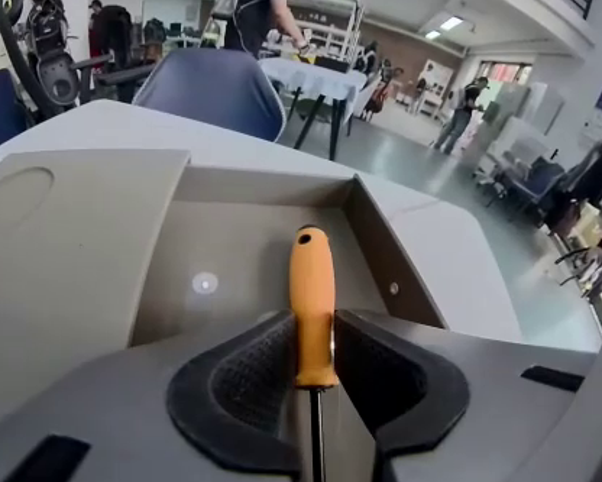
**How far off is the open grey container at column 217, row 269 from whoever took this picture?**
5.4 inches

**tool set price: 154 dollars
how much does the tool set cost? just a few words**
154 dollars

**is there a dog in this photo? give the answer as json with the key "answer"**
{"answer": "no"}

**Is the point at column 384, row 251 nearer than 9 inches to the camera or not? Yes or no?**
yes

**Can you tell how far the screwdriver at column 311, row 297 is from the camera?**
4.2 inches

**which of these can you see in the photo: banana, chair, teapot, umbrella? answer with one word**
chair

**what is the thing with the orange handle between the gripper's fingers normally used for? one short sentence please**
it's normally used for turning screws.

